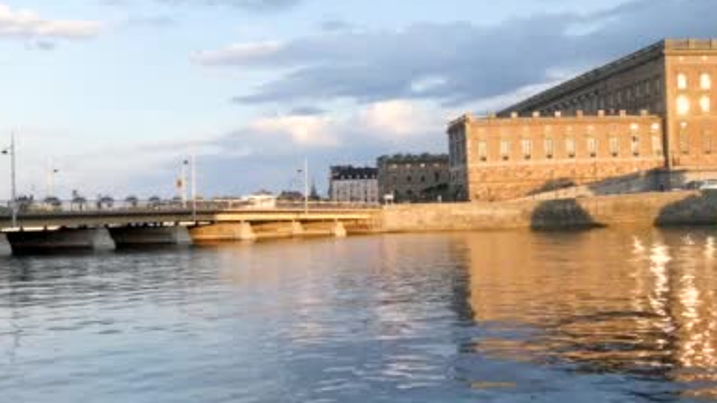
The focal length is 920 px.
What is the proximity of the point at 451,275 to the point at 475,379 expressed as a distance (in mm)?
27946

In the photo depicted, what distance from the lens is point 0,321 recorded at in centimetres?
3055

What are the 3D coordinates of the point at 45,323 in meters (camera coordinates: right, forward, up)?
(-10.12, 29.63, -3.95)

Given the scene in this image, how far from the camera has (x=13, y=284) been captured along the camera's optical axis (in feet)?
155

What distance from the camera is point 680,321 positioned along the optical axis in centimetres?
2576

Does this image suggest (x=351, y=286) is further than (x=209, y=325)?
Yes

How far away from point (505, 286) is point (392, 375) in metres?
20.5

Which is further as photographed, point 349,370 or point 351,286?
point 351,286

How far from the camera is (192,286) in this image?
43.3 m

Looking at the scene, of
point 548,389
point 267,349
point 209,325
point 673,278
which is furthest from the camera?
point 673,278

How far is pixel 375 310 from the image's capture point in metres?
30.6

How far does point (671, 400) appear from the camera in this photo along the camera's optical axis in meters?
15.8

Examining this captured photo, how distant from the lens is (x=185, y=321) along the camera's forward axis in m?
29.2

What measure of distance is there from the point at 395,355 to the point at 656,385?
619cm

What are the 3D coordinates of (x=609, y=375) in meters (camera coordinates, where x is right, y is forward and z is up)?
(4.87, 18.02, -3.37)

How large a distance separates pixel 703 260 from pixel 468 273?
48.0ft

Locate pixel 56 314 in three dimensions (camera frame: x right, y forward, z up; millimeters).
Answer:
(-10669, 32404, -3988)

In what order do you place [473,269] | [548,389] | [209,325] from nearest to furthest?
[548,389]
[209,325]
[473,269]

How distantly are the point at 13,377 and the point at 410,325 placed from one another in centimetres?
1116

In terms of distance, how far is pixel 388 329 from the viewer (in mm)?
25727

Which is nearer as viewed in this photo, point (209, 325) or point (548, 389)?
point (548, 389)

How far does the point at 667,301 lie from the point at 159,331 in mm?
16684

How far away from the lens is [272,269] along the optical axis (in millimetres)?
54293
